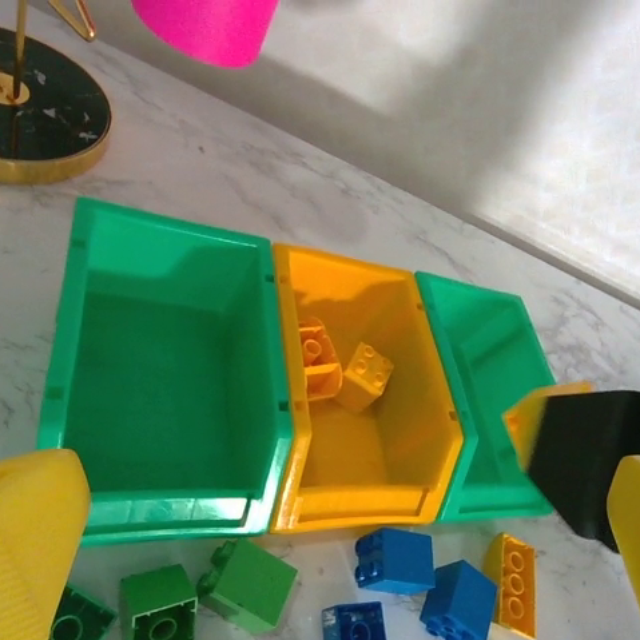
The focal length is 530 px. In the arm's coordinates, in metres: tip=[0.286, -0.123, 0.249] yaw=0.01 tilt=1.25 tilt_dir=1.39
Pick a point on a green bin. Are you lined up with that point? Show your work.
Green bin: at (159, 348)
Going straight down, the gripper lands at: (108, 636)
Error right in the picture ≈ -0.015 m, after correcting for the viewing angle (in raw pixels, the point is right of the landing spot)
Error up in the picture ≈ 0.169 m
Picture right, in the arm's axes = (cos(yaw), sin(yaw)) = (cos(0.01), sin(0.01)) = (1.000, 0.010)
Picture up, in the arm's axes = (-sin(yaw), cos(yaw)) = (-0.010, 1.000)
Move = error right * picture right + error up * picture up = -0.015 * (1.000, 0.010) + 0.169 * (-0.010, 1.000) = (-0.017, 0.169) m
New position = tip + move = (0.286, -0.123) + (-0.017, 0.169) = (0.269, 0.046) m
Distance to move = sqrt((-0.017)^2 + 0.169^2) = 0.170 m
Lined up (within 0.02 m)? 0.170 >= 0.02, so no
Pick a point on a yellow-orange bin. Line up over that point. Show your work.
Yellow-orange bin: at (365, 428)
Going straight down, the gripper lands at: (108, 636)
Error right in the picture ≈ 0.147 m
Error up in the picture ≈ 0.151 m
Picture right, in the arm's axes = (cos(yaw), sin(yaw)) = (cos(0.01), sin(0.01)) = (1.000, 0.010)
Picture up, in the arm's axes = (-sin(yaw), cos(yaw)) = (-0.010, 1.000)
Move = error right * picture right + error up * picture up = 0.147 * (1.000, 0.010) + 0.151 * (-0.010, 1.000) = (0.145, 0.152) m
New position = tip + move = (0.286, -0.123) + (0.145, 0.152) = (0.431, 0.029) m
Distance to move = sqrt(0.145^2 + 0.152^2) = 0.210 m
Lined up before the move (within 0.02 m)? 0.210 >= 0.02, so no
